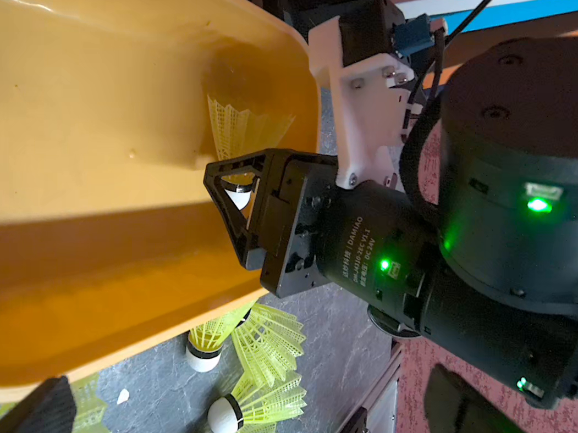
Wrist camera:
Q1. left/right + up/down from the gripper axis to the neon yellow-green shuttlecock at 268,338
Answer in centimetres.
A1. Right 1.5 cm; down 15.6 cm

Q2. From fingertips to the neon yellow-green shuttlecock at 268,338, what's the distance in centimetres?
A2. About 22.2 cm

